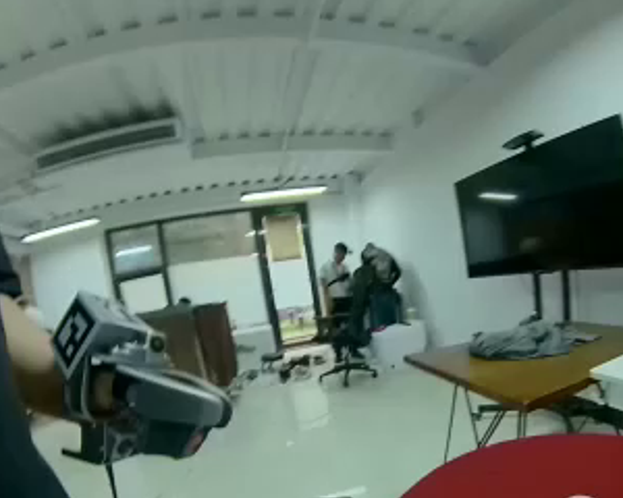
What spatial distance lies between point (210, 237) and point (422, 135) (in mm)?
3293

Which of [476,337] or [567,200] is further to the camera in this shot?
[567,200]

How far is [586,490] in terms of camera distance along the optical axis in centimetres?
24.0

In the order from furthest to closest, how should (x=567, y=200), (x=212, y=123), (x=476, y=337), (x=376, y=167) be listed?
(x=376, y=167) → (x=212, y=123) → (x=567, y=200) → (x=476, y=337)

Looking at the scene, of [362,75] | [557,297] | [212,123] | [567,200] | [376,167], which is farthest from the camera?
[376,167]

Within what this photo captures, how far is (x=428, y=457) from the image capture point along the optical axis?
1.360 metres

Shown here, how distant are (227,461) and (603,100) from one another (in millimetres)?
3221

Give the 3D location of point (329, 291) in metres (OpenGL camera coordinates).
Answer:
(0.218, -0.533, -4.016)

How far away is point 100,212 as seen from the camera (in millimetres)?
4689

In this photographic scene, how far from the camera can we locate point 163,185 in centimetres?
450.1

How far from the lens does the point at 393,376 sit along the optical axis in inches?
114.41

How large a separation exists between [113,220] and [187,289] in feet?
5.189

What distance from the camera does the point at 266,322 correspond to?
15.835 feet

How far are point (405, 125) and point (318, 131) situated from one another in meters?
1.000

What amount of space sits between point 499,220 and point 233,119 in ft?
8.794

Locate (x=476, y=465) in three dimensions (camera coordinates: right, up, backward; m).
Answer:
(0.265, -0.340, -0.377)

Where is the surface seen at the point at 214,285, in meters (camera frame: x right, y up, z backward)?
(-1.487, -0.512, -4.849)

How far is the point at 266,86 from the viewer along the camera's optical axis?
2.822 m

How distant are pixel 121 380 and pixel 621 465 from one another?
67.1 centimetres

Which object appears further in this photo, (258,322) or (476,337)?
(258,322)

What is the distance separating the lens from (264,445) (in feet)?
6.270

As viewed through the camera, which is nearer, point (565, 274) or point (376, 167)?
point (565, 274)

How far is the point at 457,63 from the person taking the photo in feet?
7.547
